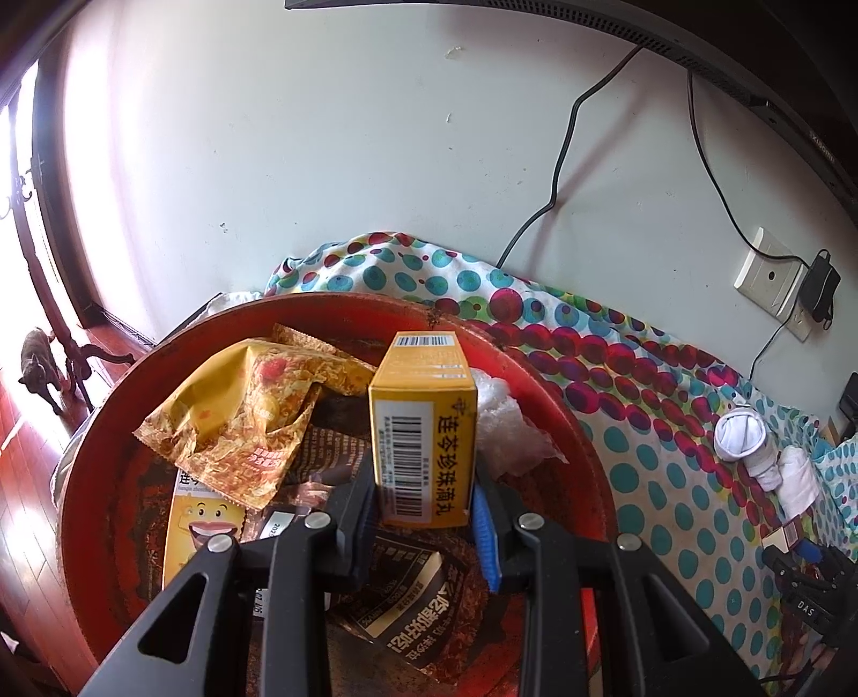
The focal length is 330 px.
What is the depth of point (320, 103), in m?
0.284
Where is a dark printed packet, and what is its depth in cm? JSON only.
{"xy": [413, 606], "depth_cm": 10.9}
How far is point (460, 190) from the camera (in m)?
0.315
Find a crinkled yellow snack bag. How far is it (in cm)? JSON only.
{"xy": [252, 424], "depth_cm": 14.9}
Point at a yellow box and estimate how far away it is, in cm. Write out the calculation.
Pixel: (424, 435)
Opposite edges: (371, 429), (475, 429)
Span in pixels = 475 − 371 = 104 px
Real span ≈ 2.9 cm
Depth = focal length × real span / span in pixels = 330 × 2.9 / 104 = 9.2 cm
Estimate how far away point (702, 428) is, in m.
0.242
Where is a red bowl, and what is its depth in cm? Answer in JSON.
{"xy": [582, 445], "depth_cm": 17.1}
